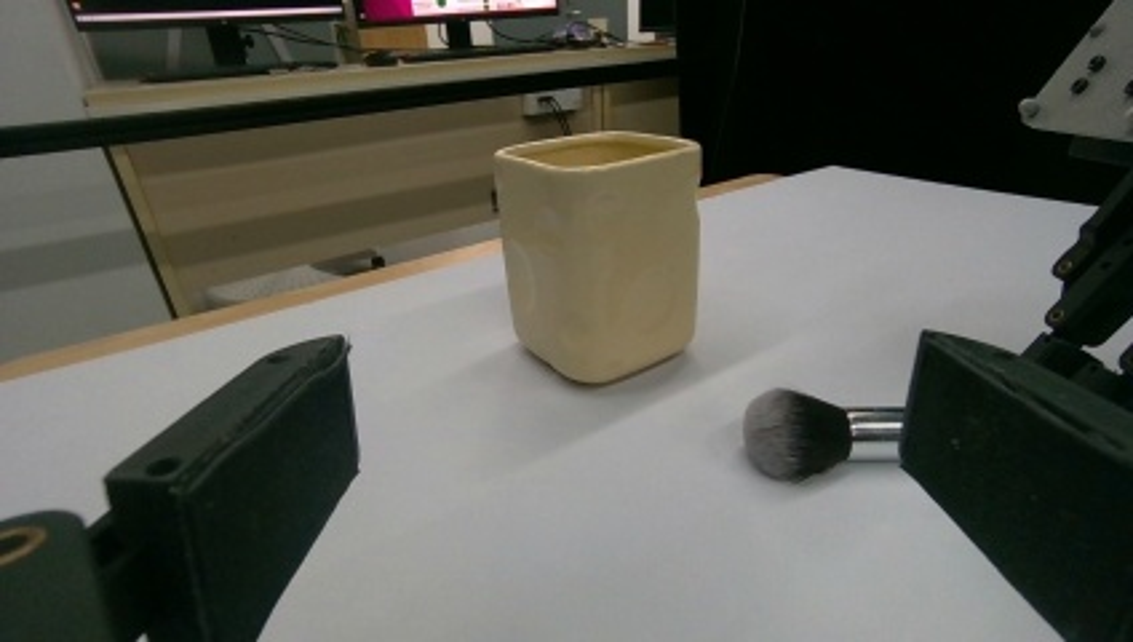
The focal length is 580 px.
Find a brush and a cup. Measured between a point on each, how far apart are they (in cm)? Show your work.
Brush: at (800, 432), depth ≈ 21.9 cm
Cup: at (602, 252), depth ≈ 25.6 cm
Difference across the image ≈ 10.2 cm
Depth difference = 25.6 - 21.9 = 3.7 cm
Distance = √(difference across the image² + depth difference²) = √(10.2² + 3.7²) = 10.9 cm
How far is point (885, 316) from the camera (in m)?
0.34
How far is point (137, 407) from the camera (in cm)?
30.3
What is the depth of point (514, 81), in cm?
119.3
